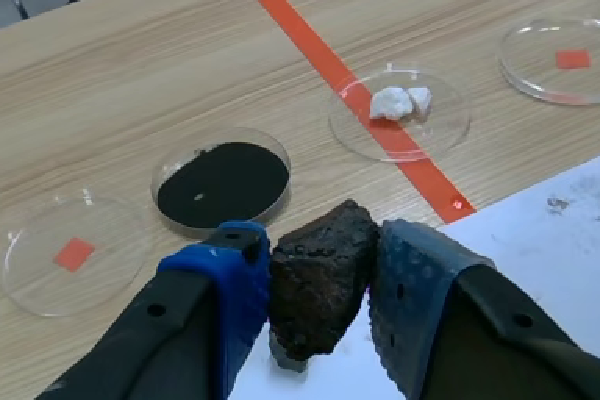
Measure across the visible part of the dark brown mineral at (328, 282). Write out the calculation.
Real span ~ 2.2 cm
Edge pixels: (271, 259), (361, 296)
Span in the image = sqrt((361 - 271)**2 + (296 - 259)**2) = 97 px
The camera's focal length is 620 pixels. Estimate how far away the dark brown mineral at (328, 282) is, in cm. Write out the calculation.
Distance from the camera = focal length * real span / span in the image = 620 * 2.2 / 97 = 14.1 cm
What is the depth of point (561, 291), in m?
0.305
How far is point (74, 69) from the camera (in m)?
0.483
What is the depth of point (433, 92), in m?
0.408
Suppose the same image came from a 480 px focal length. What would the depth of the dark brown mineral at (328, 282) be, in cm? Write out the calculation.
Distance from the camera = focal length * real span / span in the image = 480 * 2.2 / 97 = 10.9 cm
